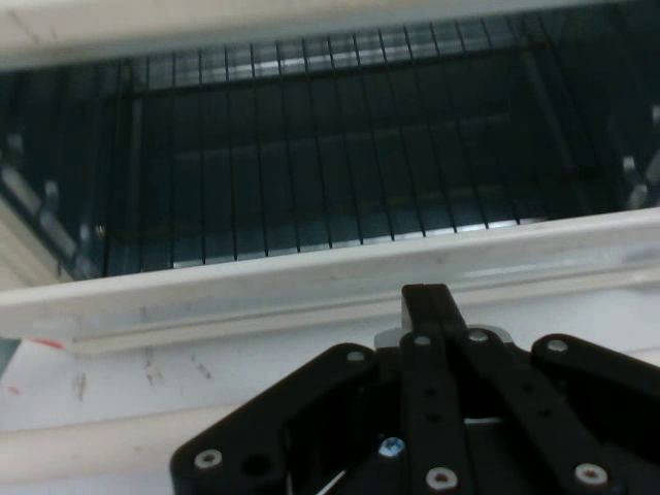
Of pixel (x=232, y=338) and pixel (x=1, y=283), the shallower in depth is pixel (x=1, y=283).
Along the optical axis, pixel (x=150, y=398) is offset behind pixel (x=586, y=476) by 37 centimeters.
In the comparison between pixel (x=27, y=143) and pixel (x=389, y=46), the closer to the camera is pixel (x=27, y=143).
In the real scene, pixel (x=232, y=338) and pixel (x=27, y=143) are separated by 21 centimeters, point to point.
